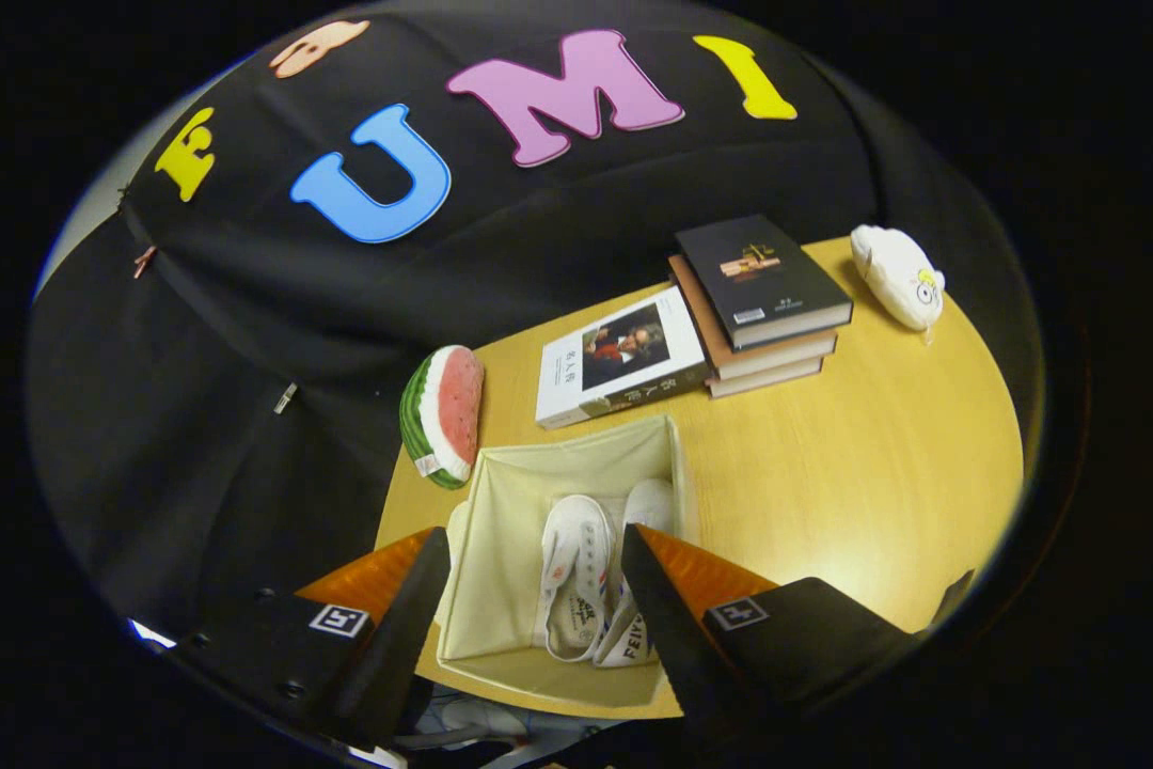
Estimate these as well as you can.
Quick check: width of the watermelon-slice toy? 14.0 cm.
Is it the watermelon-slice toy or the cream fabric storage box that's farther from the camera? The watermelon-slice toy.
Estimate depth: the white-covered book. 48.0 cm.
